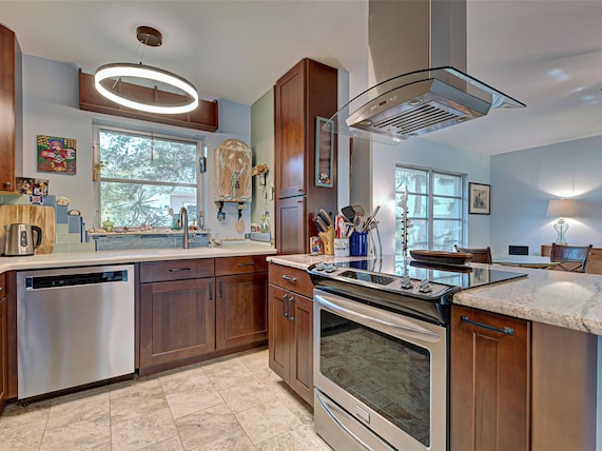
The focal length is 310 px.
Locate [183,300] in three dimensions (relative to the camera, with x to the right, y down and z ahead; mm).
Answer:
(-928, 599, 2472)

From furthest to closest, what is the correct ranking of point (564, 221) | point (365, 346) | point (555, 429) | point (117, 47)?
point (564, 221), point (117, 47), point (365, 346), point (555, 429)

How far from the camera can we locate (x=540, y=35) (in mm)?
2234

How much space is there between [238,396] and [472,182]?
5.46 metres

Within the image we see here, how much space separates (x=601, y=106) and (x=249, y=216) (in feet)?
14.0

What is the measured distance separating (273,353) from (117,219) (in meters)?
1.95

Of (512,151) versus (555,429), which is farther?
(512,151)

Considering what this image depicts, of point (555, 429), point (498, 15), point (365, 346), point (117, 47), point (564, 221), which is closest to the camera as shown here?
point (555, 429)

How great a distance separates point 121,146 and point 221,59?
1312 millimetres

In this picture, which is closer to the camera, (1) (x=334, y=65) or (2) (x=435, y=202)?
(1) (x=334, y=65)

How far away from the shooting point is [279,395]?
2114 mm

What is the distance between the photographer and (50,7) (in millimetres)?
2001

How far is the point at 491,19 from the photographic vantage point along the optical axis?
6.78 feet

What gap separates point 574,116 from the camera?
151 inches

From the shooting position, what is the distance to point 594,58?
99.0 inches

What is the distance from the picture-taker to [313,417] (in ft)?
6.09

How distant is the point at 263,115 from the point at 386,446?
3.05 meters

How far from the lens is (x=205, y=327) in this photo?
2557mm

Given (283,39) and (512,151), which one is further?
(512,151)

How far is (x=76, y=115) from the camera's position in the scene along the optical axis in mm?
2724

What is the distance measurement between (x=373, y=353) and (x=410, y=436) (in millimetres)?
326

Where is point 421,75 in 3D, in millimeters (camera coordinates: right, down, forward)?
(535, -668, 1362)

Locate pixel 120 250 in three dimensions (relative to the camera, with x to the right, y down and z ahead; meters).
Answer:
(-1.65, 0.23, 2.86)
